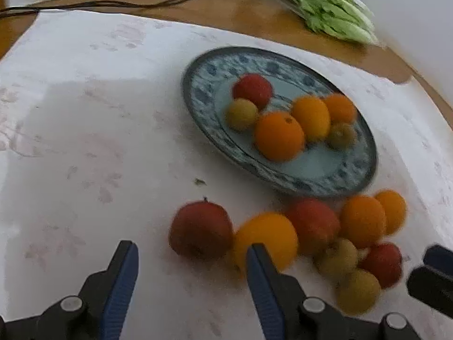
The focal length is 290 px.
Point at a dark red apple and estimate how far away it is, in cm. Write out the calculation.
Location: (200, 228)
Edge pixels: (170, 228), (232, 228)
Size in the image = 232 - 170 = 62 px
True size ≈ 3.0 cm
Distance from the camera = focal length * true size / size in the image = 290 * 3.0 / 62 = 14.0 cm
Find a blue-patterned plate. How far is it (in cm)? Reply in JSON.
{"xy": [320, 173], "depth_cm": 20.0}
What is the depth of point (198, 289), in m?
0.138
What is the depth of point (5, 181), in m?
0.149
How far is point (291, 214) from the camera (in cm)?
15.2
